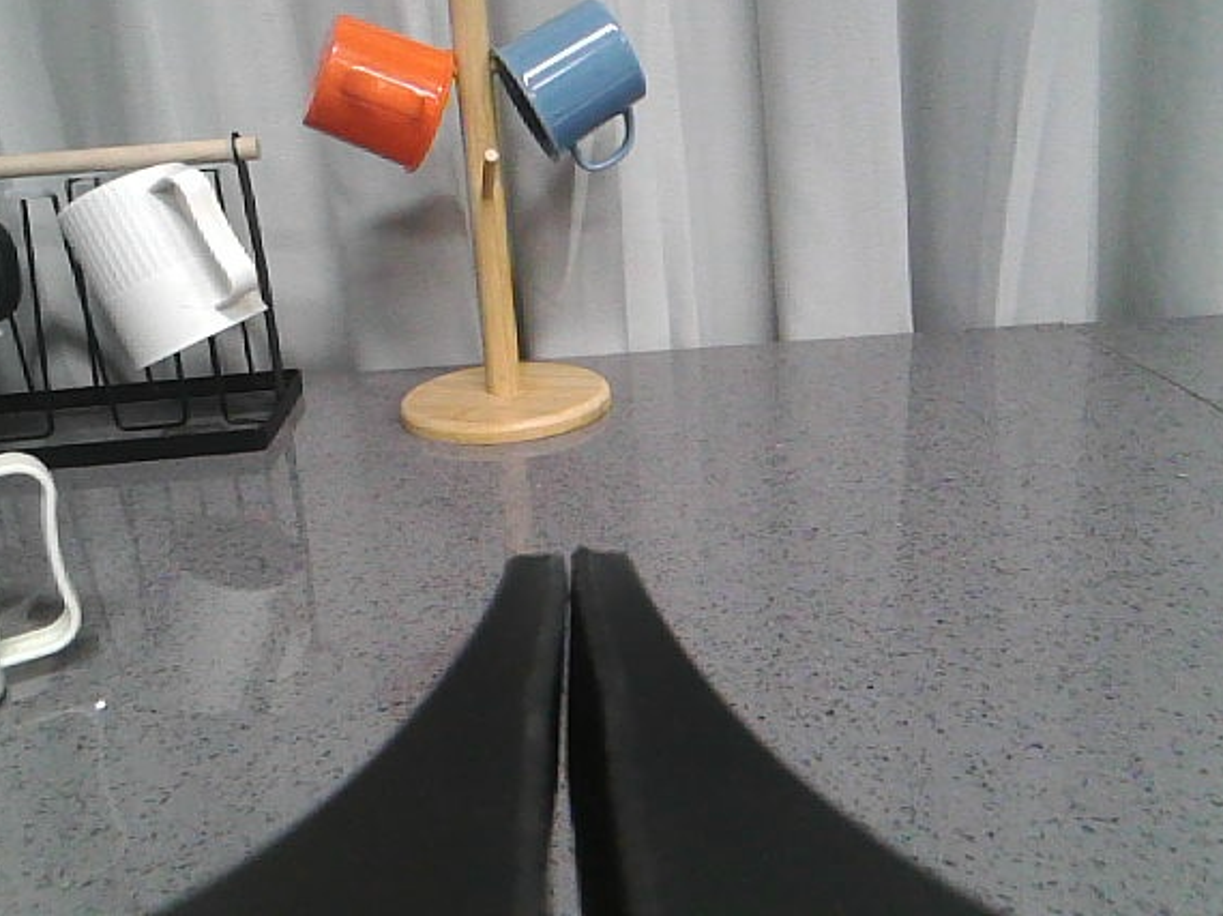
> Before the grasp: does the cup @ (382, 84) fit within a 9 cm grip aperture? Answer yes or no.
Yes.
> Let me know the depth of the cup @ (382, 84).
Approximately 22.9 in.
